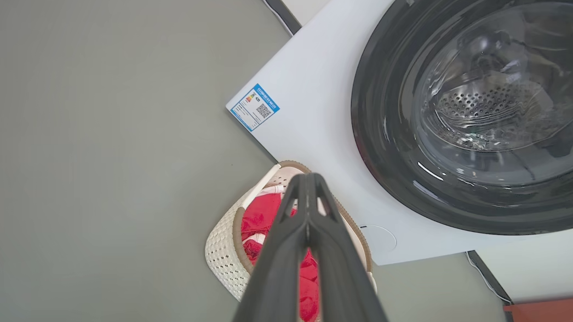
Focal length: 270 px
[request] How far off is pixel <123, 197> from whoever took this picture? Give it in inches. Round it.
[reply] 16 inches
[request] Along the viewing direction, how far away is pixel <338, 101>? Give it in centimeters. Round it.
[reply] 48 centimeters
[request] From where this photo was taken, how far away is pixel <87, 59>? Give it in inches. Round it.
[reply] 18 inches
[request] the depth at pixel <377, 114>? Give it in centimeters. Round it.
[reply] 45 centimeters
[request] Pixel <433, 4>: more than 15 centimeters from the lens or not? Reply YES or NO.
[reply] YES
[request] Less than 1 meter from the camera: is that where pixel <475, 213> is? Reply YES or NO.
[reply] YES
